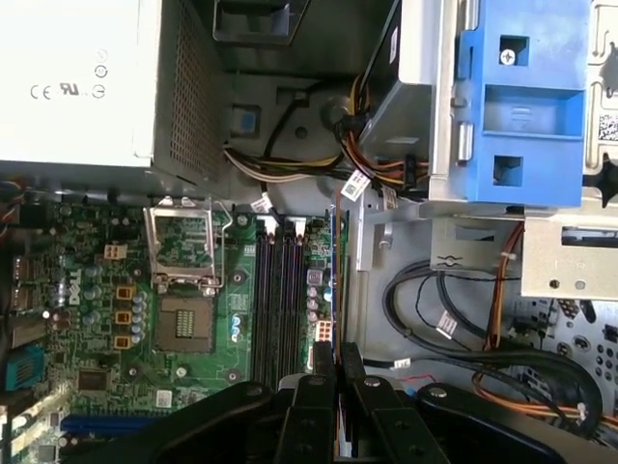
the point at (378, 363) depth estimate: 0.293 metres
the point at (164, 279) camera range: 0.282 metres
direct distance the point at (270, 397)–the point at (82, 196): 0.260 metres
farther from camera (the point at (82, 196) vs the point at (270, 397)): the point at (82, 196)
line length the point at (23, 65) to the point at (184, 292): 0.180 metres
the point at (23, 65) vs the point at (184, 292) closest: the point at (23, 65)
